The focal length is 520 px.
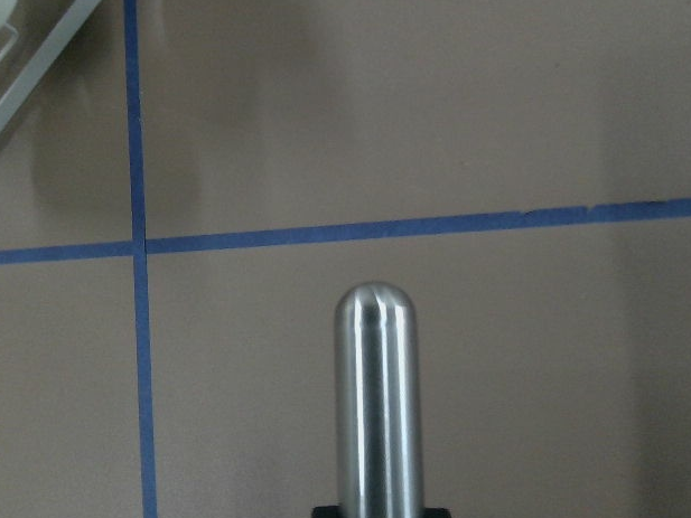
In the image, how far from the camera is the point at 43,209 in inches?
13.93

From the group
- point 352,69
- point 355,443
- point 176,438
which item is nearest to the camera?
point 355,443

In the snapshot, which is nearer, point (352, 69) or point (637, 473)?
point (637, 473)

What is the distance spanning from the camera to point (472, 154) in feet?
0.93

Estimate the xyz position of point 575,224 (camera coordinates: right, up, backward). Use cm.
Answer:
(11.9, 1.8, -27.1)

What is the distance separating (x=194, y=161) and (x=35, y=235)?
129mm

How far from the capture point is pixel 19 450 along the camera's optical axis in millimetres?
354

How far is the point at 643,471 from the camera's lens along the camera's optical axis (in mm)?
260

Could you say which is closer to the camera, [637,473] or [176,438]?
[637,473]

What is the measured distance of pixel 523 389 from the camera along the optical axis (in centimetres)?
27.5

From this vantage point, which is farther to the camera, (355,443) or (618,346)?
(618,346)

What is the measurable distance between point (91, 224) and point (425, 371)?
0.772 ft

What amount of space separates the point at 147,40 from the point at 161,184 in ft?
0.31

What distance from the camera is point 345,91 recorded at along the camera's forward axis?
303mm

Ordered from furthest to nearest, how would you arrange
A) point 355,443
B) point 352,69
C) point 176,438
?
point 176,438 → point 352,69 → point 355,443

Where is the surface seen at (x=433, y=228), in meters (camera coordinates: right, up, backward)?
(0.049, 0.017, -0.289)

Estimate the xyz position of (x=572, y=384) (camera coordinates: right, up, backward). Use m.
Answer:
(0.118, -0.065, -0.269)

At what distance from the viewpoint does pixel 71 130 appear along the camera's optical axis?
350 mm

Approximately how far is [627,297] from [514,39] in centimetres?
14.8

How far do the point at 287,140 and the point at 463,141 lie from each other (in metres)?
0.10

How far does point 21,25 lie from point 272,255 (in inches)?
9.66

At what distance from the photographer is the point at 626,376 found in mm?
263

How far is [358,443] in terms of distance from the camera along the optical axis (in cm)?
13.1
